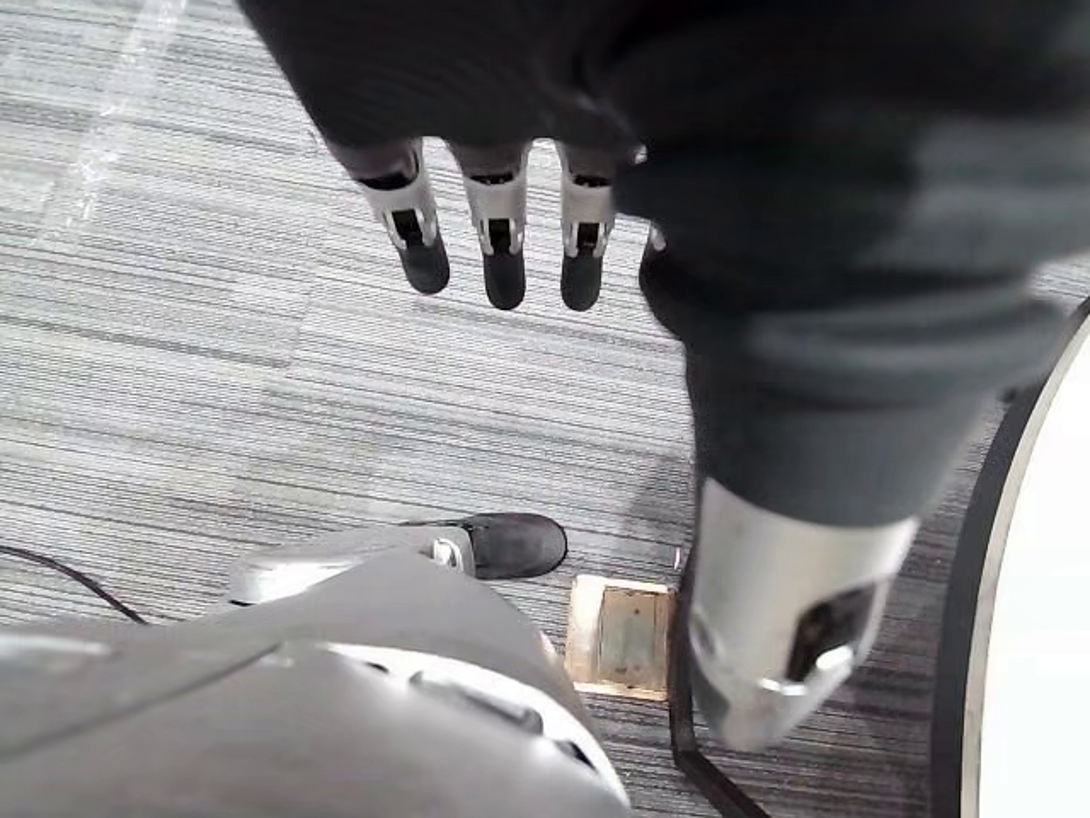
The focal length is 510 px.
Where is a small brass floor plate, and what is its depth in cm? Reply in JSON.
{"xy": [619, 617], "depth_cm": 53.1}
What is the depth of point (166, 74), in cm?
62.9
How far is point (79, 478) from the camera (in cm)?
53.3
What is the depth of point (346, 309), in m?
0.584
